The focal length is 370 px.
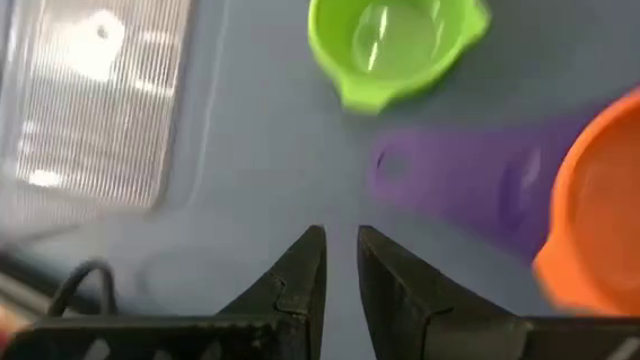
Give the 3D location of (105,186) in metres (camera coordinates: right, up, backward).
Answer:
(-0.112, -0.003, -0.186)

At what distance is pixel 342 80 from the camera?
0.148 meters

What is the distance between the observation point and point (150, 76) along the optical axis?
183 millimetres

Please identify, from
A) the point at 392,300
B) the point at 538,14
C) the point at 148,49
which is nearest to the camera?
the point at 392,300

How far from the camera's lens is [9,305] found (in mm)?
181

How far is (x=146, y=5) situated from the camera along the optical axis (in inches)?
7.29

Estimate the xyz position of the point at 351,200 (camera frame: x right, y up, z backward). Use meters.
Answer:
(0.013, -0.009, -0.158)

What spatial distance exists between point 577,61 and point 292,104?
11.4 cm

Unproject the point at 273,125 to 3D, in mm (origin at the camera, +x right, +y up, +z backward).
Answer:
(-21, 25, -168)

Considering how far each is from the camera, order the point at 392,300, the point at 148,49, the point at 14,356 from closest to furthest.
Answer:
the point at 14,356
the point at 392,300
the point at 148,49

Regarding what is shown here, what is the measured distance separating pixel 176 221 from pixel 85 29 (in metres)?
0.119

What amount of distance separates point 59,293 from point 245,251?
10.4 centimetres

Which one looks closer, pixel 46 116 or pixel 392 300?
pixel 392 300

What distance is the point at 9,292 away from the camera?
0.612 feet

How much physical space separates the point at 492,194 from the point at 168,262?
0.152m

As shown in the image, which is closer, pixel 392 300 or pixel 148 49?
pixel 392 300

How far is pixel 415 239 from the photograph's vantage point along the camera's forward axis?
153mm

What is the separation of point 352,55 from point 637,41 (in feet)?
0.353

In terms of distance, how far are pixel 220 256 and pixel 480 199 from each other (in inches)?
4.64

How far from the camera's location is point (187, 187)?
0.177 m

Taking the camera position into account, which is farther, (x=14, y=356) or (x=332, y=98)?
(x=332, y=98)

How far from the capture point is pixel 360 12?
170 mm

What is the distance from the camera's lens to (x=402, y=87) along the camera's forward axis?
0.476 feet
